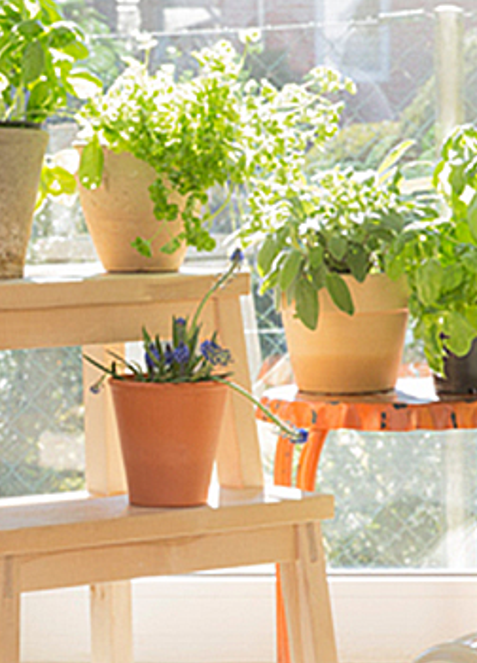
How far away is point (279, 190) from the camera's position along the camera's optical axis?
2723 mm

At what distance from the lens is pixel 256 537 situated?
259 cm

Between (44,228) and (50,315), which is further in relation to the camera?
(44,228)

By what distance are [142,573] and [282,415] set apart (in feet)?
1.47

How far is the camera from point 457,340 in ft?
8.84

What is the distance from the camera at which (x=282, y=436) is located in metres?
2.92

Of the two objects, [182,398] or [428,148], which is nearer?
[182,398]

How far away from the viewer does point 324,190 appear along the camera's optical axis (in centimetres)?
280

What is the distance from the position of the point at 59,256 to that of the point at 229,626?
29.0 inches

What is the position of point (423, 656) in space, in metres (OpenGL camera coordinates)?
(0.27, -0.48, -2.57)

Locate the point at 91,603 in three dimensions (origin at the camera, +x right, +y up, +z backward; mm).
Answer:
(-247, -457, -2941)

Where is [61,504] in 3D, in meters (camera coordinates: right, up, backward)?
(-0.26, -0.26, -2.61)

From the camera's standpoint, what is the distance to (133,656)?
3.07 meters

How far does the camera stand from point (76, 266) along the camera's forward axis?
9.47 feet

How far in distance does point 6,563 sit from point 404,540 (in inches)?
40.8

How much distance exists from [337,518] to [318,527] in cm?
58

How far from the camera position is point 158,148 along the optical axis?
2.57m

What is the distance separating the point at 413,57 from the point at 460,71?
88 millimetres

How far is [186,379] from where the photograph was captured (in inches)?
100

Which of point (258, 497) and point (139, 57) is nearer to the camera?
point (258, 497)

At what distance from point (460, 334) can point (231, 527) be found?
470 mm
